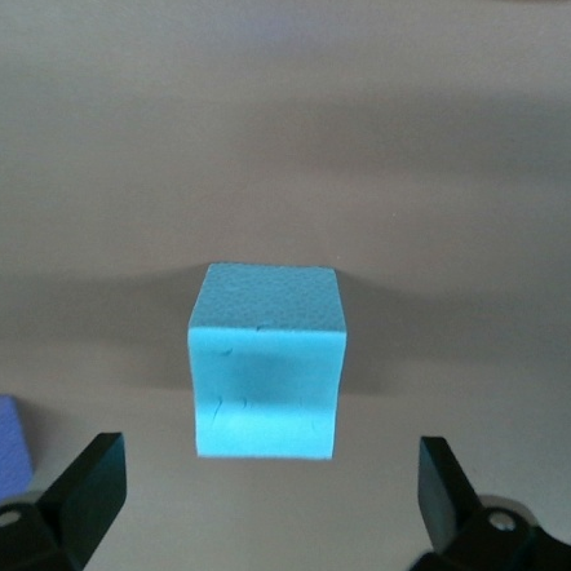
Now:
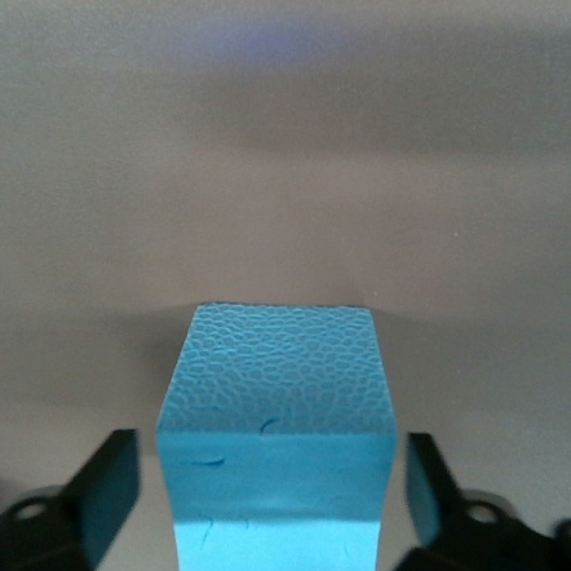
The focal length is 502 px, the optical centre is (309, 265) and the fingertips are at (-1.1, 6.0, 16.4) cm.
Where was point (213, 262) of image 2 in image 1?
[223, 231]
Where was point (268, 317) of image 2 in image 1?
[261, 271]
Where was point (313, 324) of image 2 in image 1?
[293, 276]
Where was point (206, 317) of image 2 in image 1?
[216, 270]
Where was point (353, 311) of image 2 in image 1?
[321, 270]
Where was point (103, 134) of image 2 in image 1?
[152, 140]
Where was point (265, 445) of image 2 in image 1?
[259, 340]
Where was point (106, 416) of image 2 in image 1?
[135, 351]
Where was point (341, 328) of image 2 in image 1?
[313, 279]
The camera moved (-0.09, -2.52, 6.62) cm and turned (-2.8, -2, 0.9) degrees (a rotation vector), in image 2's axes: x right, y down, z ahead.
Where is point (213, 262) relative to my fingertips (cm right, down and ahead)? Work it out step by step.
In image 1: (223, 231)
Lens distortion: small
Without the rotation = (223, 231) rotated by (2.8, 2, -0.9) degrees = (240, 208)
Disparity in y = 208 − 262 = -54 px
Pixels from centre = 208 − 265 = -57 px
Depth = (focal length × move down − pixels from centre × move ahead) / disparity = (502 × (-2.52) − (-57) × 6.62) / (-54) = (-1265.04 − (-377.34)) / (-54) = -887.7 / (-54) = 16.4 cm
Right of the camera = (x − centre x) × depth / focal length = (213 − 309) × 16.4 / 502 = -3.1 cm
Down from the camera = (y − centre y) × depth / focal length = (262 − 265) × 16.4 / 502 = -0.1 cm
From the fingertips = (right, down, depth) − fingertips = (-3.1, -0.1, 16.4) − (-1.1, 6.0, 16.4) = (-2.0, -6.1, 0.0) cm
Between the fingers? no
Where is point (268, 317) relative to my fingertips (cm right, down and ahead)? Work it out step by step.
In image 1: (261, 271)
Lens distortion: small
Without the rotation = (261, 271) rotated by (2.8, 2, -0.9) degrees = (279, 247)
Disparity in y = 247 − 317 = -70 px
Pixels from centre = 247 − 265 = -18 px
Depth = (focal length × move down − pixels from centre × move ahead) / disparity = (502 × (-2.52) − (-18) × 6.62) / (-70) = (-1265.04 − (-119.16)) / (-70) = -1145.88 / (-70) = 16.4 cm
Right of the camera = (x − centre x) × depth / focal length = (268 − 309) × 16.4 / 502 = -1.3 cm
Down from the camera = (y − centre y) × depth / focal length = (317 − 265) × 16.4 / 502 = 1.7 cm
From the fingertips = (right, down, depth) − fingertips = (-1.3, 1.7, 16.4) − (-1.1, 6.0, 16.4) = (-0.2, -4.3, 0.0) cm
Between the fingers? no
